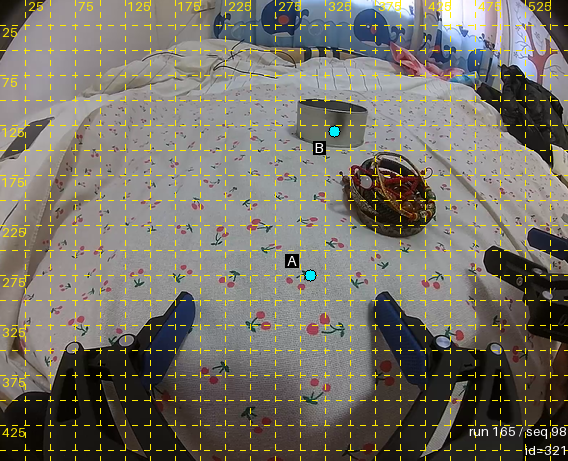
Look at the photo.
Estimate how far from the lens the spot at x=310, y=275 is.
Maybe 123 mm.
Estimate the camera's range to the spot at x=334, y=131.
About 255 mm from the camera.
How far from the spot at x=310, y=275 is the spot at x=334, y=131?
roughly 205 mm
